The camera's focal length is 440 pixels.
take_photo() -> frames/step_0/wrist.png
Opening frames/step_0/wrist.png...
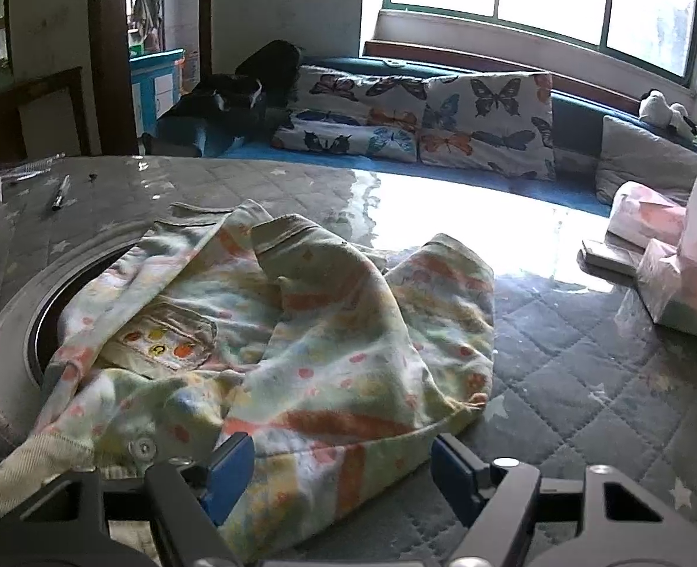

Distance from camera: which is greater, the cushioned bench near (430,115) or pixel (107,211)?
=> the cushioned bench near (430,115)
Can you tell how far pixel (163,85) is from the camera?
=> 318.9 cm
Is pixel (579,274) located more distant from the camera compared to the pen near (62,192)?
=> nope
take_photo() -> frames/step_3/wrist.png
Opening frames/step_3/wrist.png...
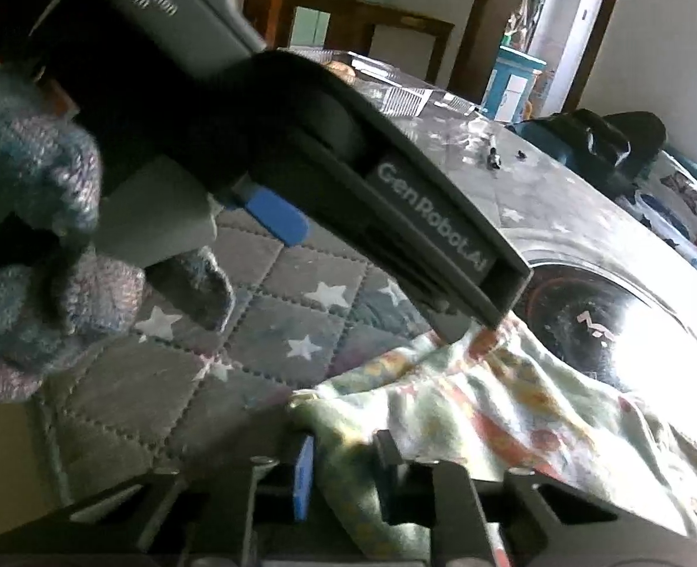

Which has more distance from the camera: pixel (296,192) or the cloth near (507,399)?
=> the cloth near (507,399)
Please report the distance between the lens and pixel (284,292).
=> 24.4 cm
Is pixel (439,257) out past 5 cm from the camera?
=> yep
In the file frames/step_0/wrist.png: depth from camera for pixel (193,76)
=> 369.4 cm
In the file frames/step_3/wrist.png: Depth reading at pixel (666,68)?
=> 146.4 cm
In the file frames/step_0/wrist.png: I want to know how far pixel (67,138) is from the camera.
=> 238.3 cm
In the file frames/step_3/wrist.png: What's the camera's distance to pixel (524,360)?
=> 21.7 cm
